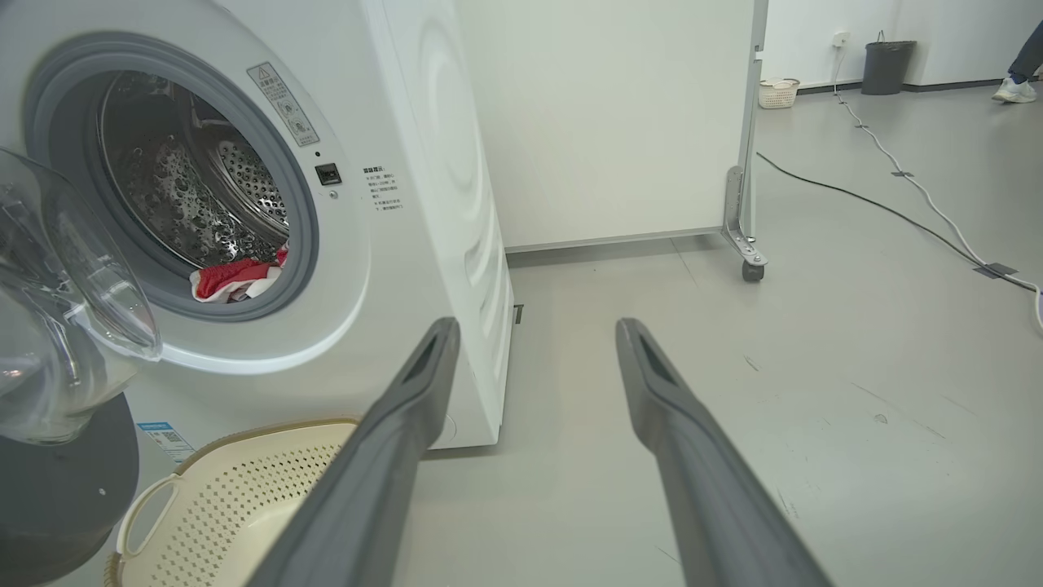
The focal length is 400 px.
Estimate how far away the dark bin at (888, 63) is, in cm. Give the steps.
Physical size ≈ 27.7 cm
Edge pixels: (885, 93), (891, 41)
Size in the image = √((891 - 885)² + (93 - 41)²) = 52 px
Distance from the camera = focal length × physical size / size in the image = 400 × 27.7 / 52 = 213.1 cm
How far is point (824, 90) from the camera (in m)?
2.618
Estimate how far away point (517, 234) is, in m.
1.123
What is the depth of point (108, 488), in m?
0.342
